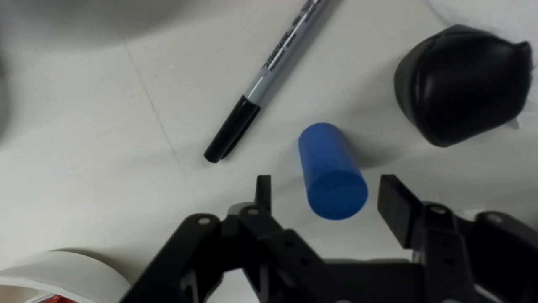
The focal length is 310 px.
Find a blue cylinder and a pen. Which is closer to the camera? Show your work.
Blue cylinder: at (337, 190), depth ~ 14.3 cm
Pen: at (245, 110), depth ~ 17.9 cm
Comparison: 14.3 < 17.9
Closer: blue cylinder
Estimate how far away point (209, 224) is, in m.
0.113
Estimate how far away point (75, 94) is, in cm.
18.4
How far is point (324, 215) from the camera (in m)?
0.147
